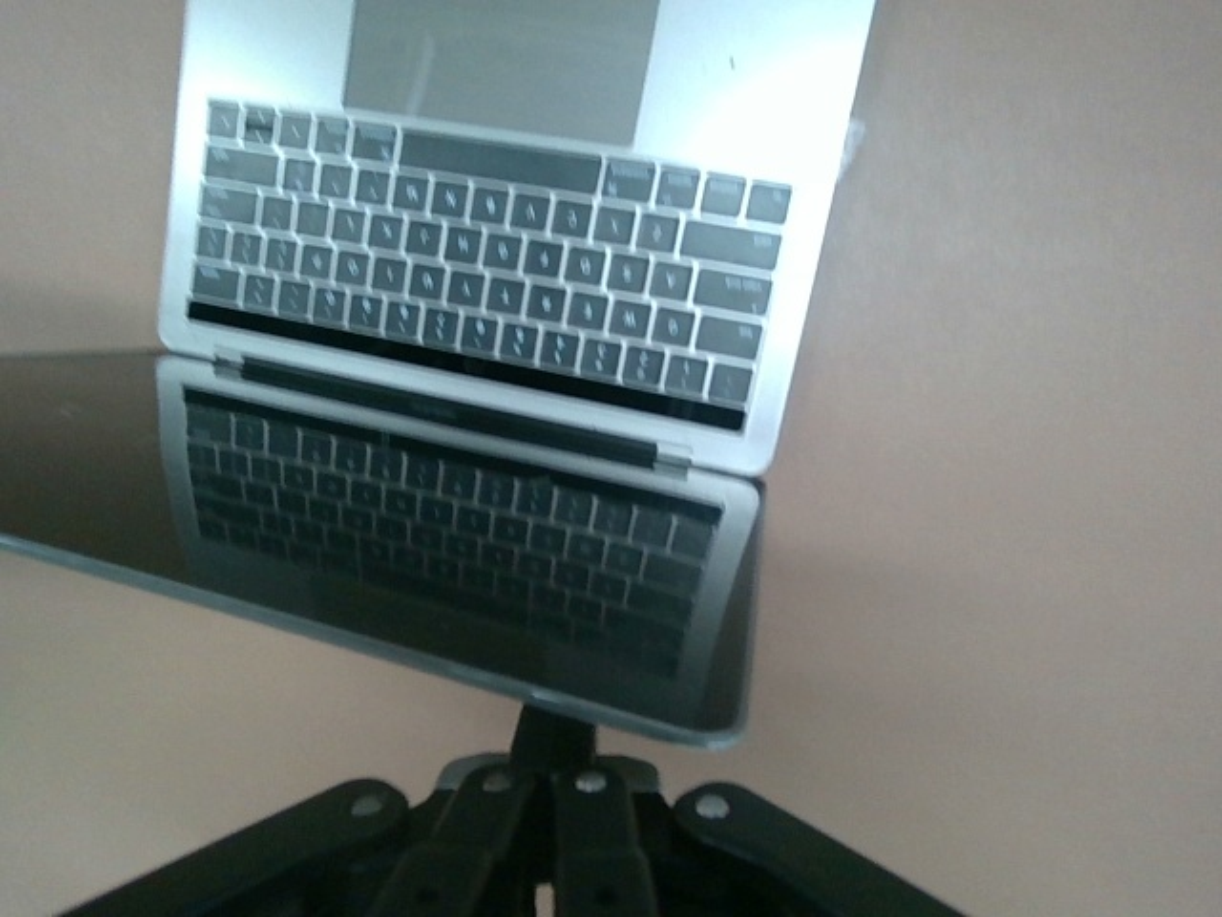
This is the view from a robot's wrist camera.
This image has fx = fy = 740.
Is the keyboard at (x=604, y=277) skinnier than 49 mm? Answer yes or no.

No.

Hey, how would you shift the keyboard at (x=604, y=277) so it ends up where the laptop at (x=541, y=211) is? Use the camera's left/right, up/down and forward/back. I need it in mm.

Left 27 mm, up 29 mm, forward 1 mm.

